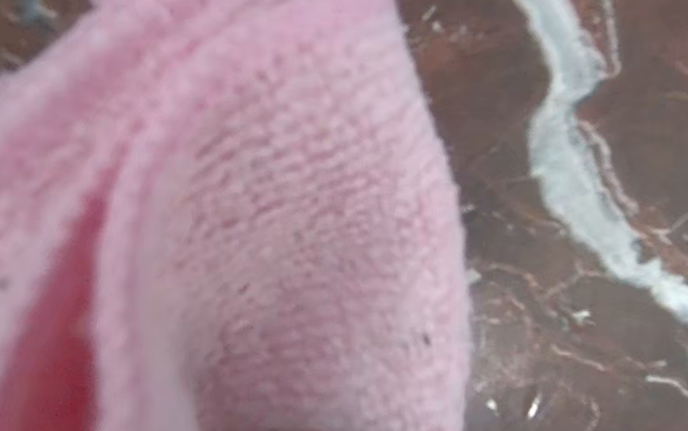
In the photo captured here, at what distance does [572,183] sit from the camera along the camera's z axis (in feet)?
0.32

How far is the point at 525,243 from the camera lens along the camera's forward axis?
0.330 ft

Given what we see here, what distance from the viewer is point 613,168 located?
9.9 cm

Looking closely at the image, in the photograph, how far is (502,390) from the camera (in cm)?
11.1

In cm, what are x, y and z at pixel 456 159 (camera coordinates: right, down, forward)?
(1.9, -0.9, 9.2)

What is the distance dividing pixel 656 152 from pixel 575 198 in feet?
0.06

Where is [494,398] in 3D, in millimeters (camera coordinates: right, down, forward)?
(30, 34, 111)

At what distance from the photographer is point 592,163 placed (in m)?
0.10

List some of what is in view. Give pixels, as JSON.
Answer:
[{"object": "pink cloth", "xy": [242, 208]}]

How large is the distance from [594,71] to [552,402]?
6.3cm

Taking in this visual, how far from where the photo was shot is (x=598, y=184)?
0.326 feet

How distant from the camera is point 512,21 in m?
0.09

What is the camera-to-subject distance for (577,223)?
10.1cm
